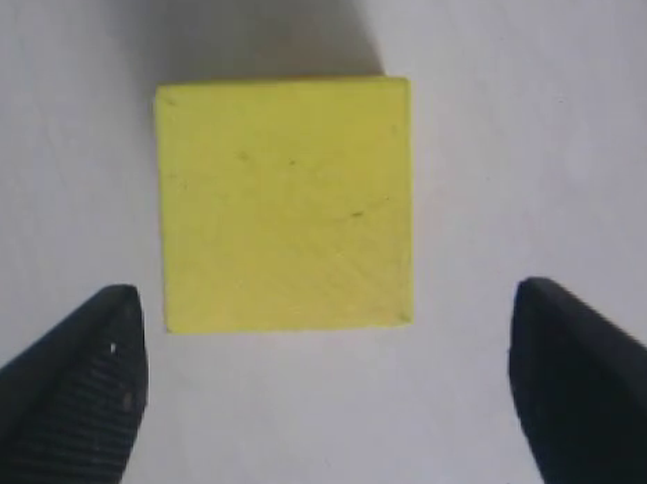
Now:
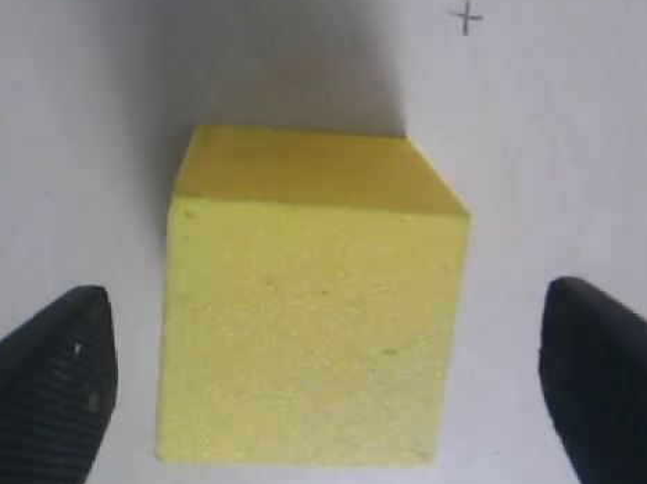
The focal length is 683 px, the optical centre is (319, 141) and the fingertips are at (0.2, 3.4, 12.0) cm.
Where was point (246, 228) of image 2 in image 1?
[219, 109]
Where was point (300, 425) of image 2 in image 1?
[287, 291]
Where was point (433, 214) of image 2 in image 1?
[377, 81]
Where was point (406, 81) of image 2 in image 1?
[375, 23]
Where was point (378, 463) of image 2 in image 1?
[362, 325]
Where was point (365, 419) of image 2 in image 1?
[345, 281]
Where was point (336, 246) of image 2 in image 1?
[297, 118]
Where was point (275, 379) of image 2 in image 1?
[260, 247]
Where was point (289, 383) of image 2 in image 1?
[272, 251]
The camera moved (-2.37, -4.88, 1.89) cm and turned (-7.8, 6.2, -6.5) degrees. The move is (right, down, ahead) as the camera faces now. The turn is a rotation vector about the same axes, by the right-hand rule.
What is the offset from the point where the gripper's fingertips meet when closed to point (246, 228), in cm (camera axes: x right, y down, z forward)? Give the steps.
Match in image 1: (219, 109)
Lens distortion: small
With the camera's turn undone = (219, 109) rotated by (7.8, -6.2, 6.5) degrees = (150, -3)
Disparity in y = -3 - 228 = -231 px
Pixels from centre = -3 - 141 = -144 px
Depth = (focal length * move down - pixels from centre * move ahead) / disparity = (683 * (-4.88) - (-144) * 1.89) / (-231) = (-3333.04 - (-272.16)) / (-231) = -3060.88 / (-231) = 13.3 cm
Right of the camera = (x - centre x) * depth / focal length = (246 - 319) * 13.3 / 683 = -1.4 cm
Down from the camera = (y - centre y) * depth / focal length = (228 - 141) * 13.3 / 683 = 1.7 cm
From the fingertips = (right, down, depth) - fingertips = (-1.4, 1.7, 13.3) - (0.2, 3.4, 12.0) = (-1.6, -1.7, 1.3) cm
Between the fingers? no
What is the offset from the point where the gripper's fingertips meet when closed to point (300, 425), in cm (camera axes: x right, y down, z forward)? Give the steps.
Match in image 1: (287, 291)
Lens distortion: small
With the camera's turn undone = (287, 291) rotated by (7.8, -6.2, 6.5) degrees = (202, 188)
Disparity in y = 188 - 425 = -237 px
Pixels from centre = 188 - 141 = 47 px
Depth = (focal length * move down - pixels from centre * move ahead) / disparity = (683 * (-4.88) - 47 * 1.89) / (-237) = (-3333.04 - 88.83) / (-237) = -3421.87 / (-237) = 14.4 cm
Right of the camera = (x - centre x) * depth / focal length = (300 - 319) * 14.4 / 683 = -0.4 cm
Down from the camera = (y - centre y) * depth / focal length = (425 - 141) * 14.4 / 683 = 6.0 cm
From the fingertips = (right, down, depth) - fingertips = (-0.4, 6.0, 14.4) - (0.2, 3.4, 12.0) = (-0.6, 2.6, 2.4) cm
Between the fingers? no
